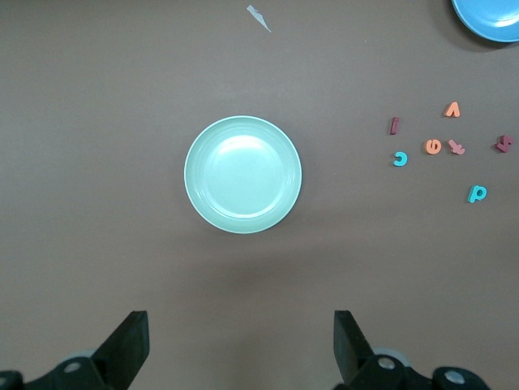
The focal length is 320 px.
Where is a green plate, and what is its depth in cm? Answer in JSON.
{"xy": [242, 174], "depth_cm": 54.7}
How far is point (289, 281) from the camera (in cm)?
57.9
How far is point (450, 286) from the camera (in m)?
0.580
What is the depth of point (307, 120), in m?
0.539
